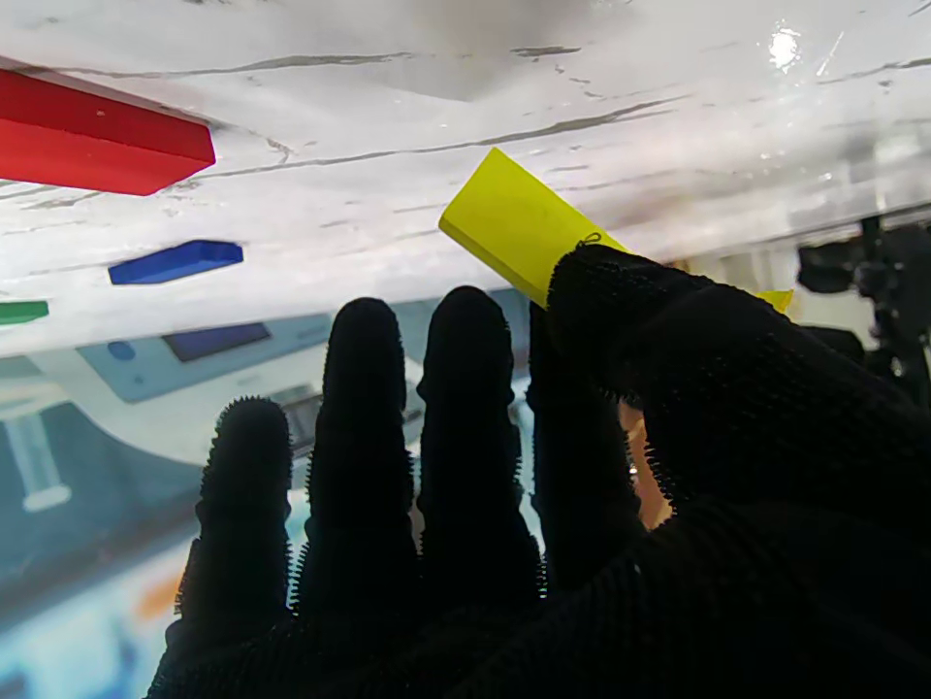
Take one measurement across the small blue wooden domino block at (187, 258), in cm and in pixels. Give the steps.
True size ≈ 4.6 cm
Opposite edges: (110, 279), (239, 245)
Apparent size = √((239 - 110)² + (279 - 245)²) = 133 px
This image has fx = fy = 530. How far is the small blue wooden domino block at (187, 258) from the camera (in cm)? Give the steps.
Depth = focal length · true size / apparent size = 530 · 4.6 / 133 = 18.3 cm
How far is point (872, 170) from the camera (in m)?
0.314
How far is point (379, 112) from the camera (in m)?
0.103
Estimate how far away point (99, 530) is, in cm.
55.5
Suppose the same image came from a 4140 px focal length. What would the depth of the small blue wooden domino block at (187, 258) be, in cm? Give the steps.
Depth = focal length · true size / apparent size = 4140 · 4.6 / 133 = 143.2 cm
